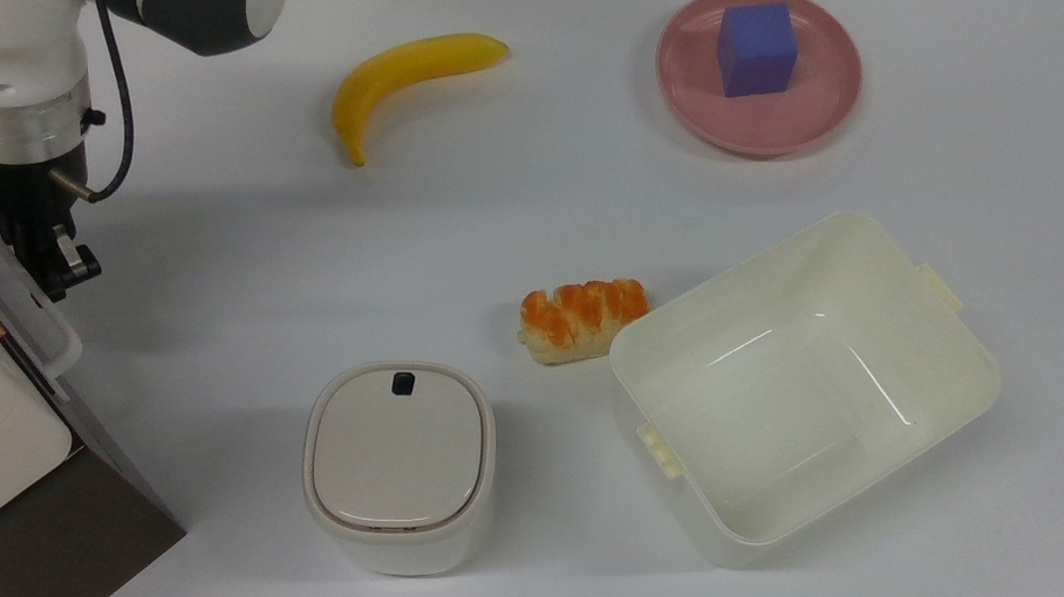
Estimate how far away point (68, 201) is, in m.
0.689
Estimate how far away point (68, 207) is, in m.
0.692
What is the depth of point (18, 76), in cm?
58.6
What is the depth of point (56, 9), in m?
0.569
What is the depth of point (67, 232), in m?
0.705
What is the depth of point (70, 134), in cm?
64.0
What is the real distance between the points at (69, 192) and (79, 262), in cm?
5.2
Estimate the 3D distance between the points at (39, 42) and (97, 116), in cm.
8.4
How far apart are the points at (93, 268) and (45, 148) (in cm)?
10.8
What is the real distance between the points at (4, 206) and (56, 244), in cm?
4.3
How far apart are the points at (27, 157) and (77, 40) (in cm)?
7.8
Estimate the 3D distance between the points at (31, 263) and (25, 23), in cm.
23.0
